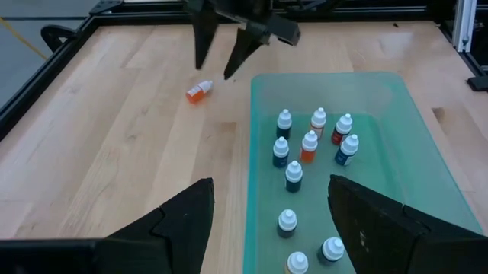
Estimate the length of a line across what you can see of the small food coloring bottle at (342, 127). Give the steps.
True size ≈ 4.1 cm
Endpoints: (332, 142), (350, 116)
Apparent size = √((350 - 332)² + (142 - 116)²) = 32 px
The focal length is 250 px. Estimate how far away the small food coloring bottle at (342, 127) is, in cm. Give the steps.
Depth = focal length · true size / apparent size = 250 · 4.1 / 32 = 32.0 cm
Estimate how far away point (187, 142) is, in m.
0.345
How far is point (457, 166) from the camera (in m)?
0.296
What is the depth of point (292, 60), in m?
0.442
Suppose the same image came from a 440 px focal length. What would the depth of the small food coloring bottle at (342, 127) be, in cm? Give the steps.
Depth = focal length · true size / apparent size = 440 · 4.1 / 32 = 56.4 cm
